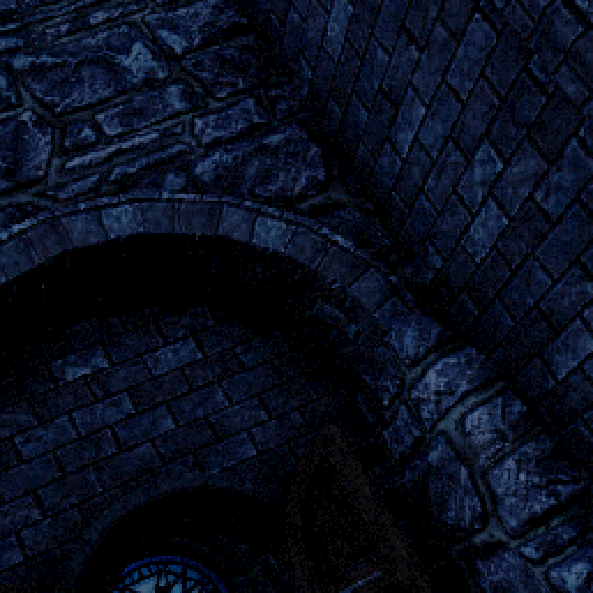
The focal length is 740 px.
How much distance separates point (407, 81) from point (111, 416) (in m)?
2.48

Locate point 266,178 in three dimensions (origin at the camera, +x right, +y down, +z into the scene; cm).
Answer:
(-20, -66, 482)

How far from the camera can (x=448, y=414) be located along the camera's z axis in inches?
158

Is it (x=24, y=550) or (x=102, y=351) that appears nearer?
(x=24, y=550)

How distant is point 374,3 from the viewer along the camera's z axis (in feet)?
14.2

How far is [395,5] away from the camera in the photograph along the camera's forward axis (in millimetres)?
4175

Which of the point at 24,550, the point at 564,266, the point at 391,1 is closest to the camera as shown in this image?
the point at 564,266

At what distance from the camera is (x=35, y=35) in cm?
510

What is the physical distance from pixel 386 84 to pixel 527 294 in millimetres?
1396

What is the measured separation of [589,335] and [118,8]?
3715mm

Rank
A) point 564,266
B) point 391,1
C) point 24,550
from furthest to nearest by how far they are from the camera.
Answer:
point 391,1, point 24,550, point 564,266

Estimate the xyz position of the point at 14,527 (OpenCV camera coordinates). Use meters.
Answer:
(-1.62, 1.33, 3.95)

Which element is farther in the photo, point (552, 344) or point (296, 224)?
point (296, 224)

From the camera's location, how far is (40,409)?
14.4ft

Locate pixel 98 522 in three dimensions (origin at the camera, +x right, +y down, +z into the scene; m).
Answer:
(-1.13, 1.29, 3.94)

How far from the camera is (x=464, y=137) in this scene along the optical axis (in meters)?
3.99

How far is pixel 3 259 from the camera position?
4047mm

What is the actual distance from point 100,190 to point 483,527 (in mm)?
2937

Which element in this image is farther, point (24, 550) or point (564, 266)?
point (24, 550)

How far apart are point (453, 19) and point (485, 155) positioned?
614 millimetres

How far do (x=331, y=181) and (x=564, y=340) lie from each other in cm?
183

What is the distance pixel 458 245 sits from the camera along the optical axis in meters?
4.25

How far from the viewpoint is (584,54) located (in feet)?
10.6
